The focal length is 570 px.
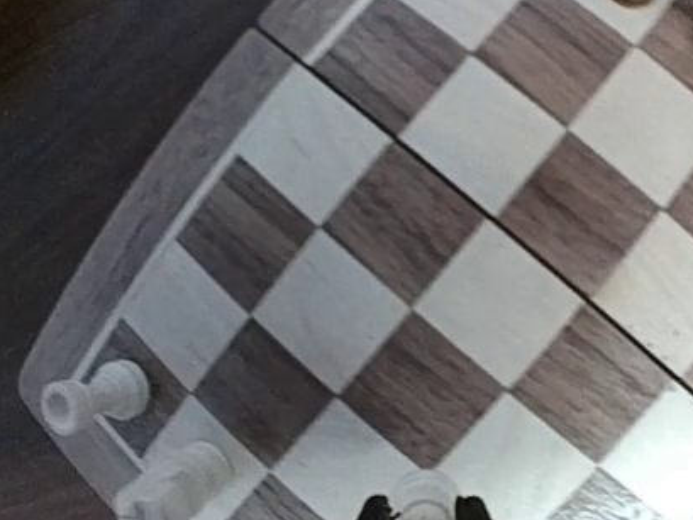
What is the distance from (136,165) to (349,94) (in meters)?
0.088

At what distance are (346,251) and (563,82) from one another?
6.8cm

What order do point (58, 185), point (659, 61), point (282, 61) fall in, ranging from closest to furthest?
point (659, 61), point (282, 61), point (58, 185)

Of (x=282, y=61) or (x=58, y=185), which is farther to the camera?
(x=58, y=185)

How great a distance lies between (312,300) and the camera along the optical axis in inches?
5.67

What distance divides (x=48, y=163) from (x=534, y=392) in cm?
18.8

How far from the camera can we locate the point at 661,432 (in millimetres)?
121

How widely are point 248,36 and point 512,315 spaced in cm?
10.3

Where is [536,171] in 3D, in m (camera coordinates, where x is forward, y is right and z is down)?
(0.130, 0.045, -0.021)

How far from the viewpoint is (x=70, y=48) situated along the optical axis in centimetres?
19.9

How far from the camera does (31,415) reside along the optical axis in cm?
20.2

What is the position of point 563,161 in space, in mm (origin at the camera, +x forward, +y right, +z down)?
(128, 52, -23)

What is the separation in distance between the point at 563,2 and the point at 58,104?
18.3 centimetres

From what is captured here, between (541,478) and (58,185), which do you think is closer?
(541,478)

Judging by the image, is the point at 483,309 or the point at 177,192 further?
the point at 177,192

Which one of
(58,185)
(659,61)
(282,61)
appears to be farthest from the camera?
(58,185)

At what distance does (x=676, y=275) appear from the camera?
120mm

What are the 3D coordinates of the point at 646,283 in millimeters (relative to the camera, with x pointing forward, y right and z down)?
(122, 71, 6)

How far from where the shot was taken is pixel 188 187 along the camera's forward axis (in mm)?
154

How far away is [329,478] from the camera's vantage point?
14.3 cm

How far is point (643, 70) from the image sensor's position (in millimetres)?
123

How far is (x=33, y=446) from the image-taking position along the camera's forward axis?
202mm

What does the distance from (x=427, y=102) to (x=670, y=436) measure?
0.340 ft
